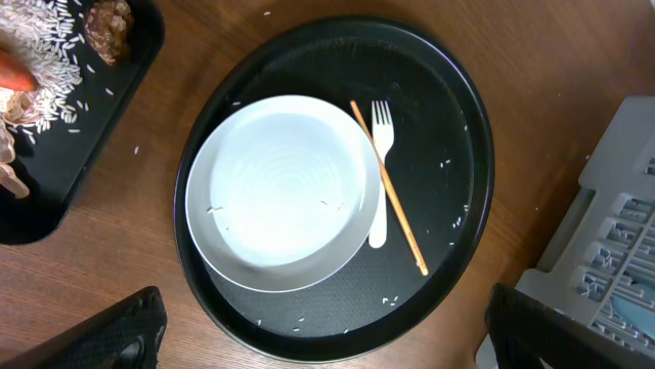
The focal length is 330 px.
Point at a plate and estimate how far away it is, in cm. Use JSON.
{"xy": [282, 188], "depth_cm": 32.2}
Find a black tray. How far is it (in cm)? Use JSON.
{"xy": [362, 59], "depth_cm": 32.6}
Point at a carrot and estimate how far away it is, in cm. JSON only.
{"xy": [16, 78], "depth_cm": 21.8}
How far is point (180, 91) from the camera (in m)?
0.27
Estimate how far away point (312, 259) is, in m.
0.35
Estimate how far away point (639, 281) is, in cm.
42.1
